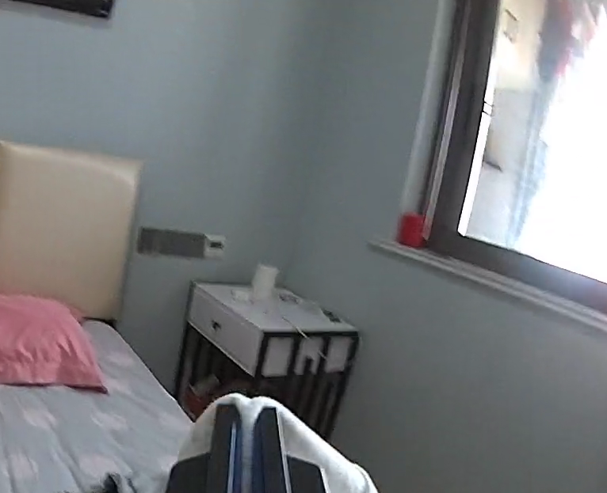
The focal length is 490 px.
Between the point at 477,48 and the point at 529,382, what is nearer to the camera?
the point at 529,382

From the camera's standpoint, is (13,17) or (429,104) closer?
(13,17)

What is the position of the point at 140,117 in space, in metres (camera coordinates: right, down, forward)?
(-0.495, -0.409, 1.413)

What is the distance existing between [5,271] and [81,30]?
754mm

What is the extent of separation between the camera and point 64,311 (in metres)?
1.108

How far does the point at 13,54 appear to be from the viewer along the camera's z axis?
3.734ft

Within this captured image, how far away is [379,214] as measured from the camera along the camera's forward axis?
4.998ft

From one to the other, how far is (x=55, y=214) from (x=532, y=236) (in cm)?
134.6

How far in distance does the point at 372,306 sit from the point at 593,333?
71.2cm

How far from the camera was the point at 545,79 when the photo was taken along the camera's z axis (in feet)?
4.028

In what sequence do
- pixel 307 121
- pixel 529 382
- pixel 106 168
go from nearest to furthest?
pixel 529 382
pixel 106 168
pixel 307 121

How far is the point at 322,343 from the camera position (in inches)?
56.83

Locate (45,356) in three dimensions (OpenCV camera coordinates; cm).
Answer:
(-57.9, 24.4, 96.6)

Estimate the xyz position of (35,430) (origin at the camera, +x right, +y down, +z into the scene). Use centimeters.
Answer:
(-51.9, 35.7, 79.4)

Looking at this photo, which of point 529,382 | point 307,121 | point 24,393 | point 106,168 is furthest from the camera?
point 307,121

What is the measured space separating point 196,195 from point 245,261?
316mm

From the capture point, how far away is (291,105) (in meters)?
1.713

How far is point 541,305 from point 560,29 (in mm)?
805

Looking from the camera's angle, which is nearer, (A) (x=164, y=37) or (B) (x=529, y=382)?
(B) (x=529, y=382)

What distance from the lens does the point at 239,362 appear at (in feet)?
4.595

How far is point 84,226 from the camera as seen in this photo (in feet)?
4.394

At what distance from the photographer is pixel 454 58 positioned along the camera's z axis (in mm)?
1381

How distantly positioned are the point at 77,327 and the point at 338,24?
4.636 ft
